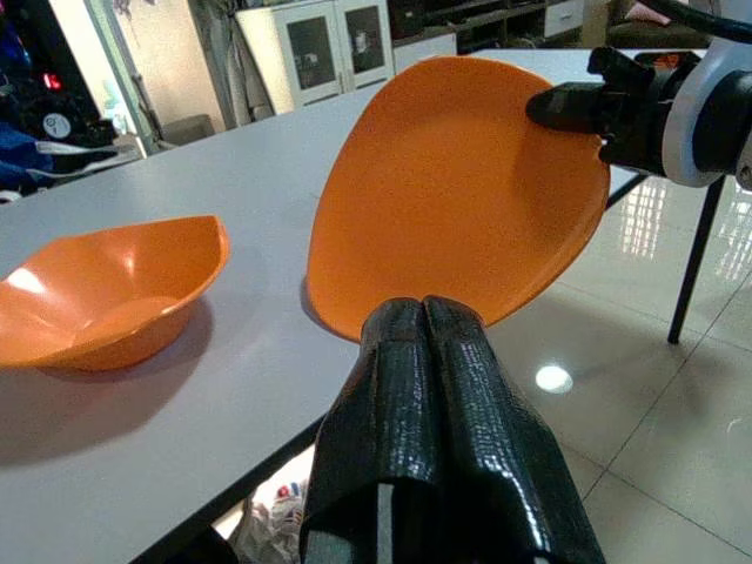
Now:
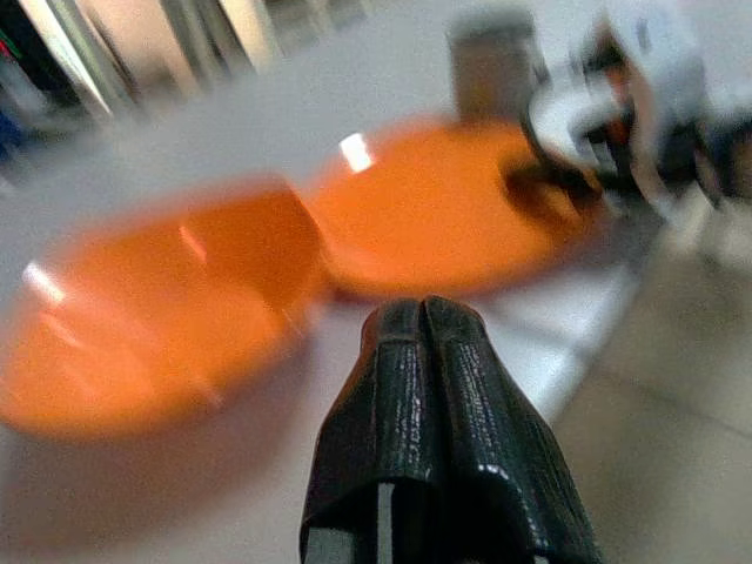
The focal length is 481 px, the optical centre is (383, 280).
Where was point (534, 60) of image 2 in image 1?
hidden
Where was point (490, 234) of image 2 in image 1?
[365, 275]
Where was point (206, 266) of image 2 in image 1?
[134, 278]
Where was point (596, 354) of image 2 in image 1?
hidden
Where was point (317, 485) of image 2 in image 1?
on the gripper
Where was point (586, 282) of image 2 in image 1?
hidden
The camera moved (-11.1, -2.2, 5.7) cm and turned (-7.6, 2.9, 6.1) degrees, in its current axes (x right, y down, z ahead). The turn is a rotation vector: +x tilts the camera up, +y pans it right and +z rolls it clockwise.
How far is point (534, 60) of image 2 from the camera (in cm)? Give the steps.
Match in image 1: hidden, so can't triangulate
Estimated depth ≈ 41.6 cm
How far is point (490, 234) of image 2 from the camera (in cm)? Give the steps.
Match in image 1: (365, 275)
Lens distortion: small
Corrected for the turn = (365, 275) rotated by (7.6, -2.9, -6.1) degrees = (336, 214)
Parallax in x = 336 - 490 = -154 px
Pixels from centre = 336 - 383 = -47 px
Depth = (focal length · move right - pixels from centre · move ahead) / parallax = (481 · (-11.1) - (-47) · 5.7) / (-154) = (-5339.1 - (-267.9)) / (-154) = -5071.2 / (-154) = 32.9 cm
